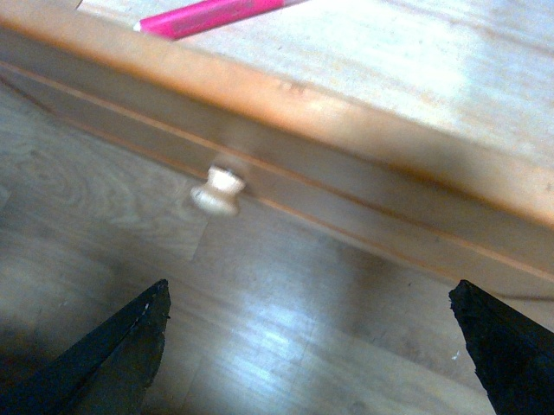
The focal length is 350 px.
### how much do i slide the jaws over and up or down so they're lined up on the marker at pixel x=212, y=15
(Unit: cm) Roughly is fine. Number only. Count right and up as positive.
[-5, 7]

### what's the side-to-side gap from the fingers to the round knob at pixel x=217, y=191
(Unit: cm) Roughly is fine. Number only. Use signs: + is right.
-4

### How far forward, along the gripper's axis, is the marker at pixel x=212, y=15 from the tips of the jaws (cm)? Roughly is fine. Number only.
17

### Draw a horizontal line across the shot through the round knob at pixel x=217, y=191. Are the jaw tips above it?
no

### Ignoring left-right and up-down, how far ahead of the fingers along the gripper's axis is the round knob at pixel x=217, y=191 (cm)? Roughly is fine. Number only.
7

